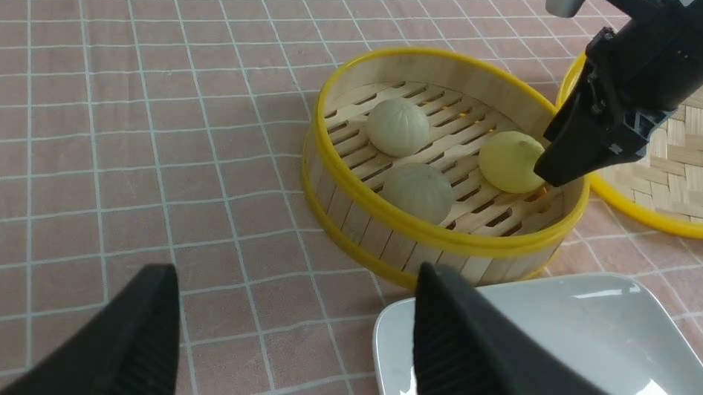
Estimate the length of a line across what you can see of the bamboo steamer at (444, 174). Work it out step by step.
Actual span: about 20.8 cm
Edges: (309, 129), (577, 219)
Span in pixels = sqrt((577 - 309)^2 + (219 - 129)^2) = 283 px
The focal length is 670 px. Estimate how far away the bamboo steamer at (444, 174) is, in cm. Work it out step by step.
Distance = focal length * actual span / span in pixels = 670 * 20.8 / 283 = 49.2 cm
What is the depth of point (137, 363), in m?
0.085
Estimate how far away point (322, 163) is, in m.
0.509
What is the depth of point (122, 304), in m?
0.096
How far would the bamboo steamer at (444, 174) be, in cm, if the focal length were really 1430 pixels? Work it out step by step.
Distance = focal length * actual span / span in pixels = 1430 * 20.8 / 283 = 105.1 cm
